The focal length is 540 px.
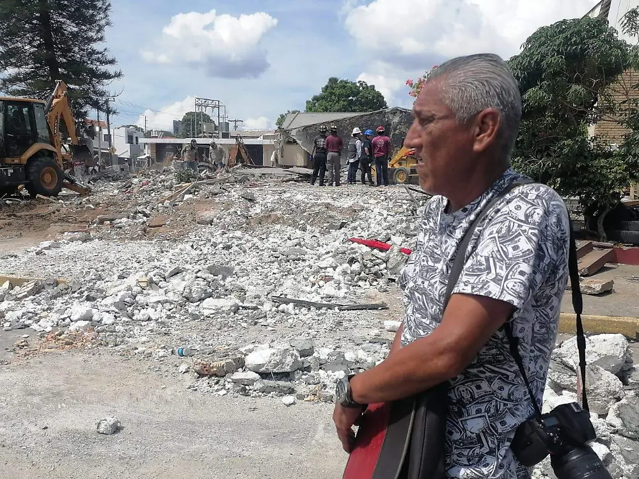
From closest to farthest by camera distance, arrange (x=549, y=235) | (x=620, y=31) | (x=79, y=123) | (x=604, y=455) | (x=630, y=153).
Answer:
1. (x=549, y=235)
2. (x=604, y=455)
3. (x=630, y=153)
4. (x=620, y=31)
5. (x=79, y=123)

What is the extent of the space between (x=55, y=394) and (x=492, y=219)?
360 cm

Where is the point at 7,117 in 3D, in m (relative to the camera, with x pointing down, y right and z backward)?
(-3.27, -8.33, -14.20)

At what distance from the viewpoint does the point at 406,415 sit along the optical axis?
125 cm

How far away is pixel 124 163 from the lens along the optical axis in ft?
132

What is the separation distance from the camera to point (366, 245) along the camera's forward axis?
787cm

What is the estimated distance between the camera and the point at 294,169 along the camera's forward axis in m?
20.2

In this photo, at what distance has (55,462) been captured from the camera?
293cm

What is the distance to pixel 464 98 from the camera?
1218 mm

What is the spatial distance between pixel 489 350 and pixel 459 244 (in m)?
0.25

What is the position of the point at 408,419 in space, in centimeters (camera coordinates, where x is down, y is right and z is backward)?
(41, 20, -124)

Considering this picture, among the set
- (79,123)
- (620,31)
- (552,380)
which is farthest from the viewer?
(79,123)

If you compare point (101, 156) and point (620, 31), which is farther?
point (101, 156)

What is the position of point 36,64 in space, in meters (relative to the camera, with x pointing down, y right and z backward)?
(-8.12, -13.18, -24.73)

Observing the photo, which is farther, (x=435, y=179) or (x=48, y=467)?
(x=48, y=467)

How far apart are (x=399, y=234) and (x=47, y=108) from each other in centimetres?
1248

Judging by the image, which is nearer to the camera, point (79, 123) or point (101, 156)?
point (79, 123)

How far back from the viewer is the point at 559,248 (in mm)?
1177

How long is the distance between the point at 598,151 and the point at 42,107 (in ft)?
45.9

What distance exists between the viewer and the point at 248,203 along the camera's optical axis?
11579 millimetres

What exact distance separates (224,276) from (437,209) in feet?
17.6

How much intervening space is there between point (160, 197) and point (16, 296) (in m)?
8.20

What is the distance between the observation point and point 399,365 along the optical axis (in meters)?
1.19
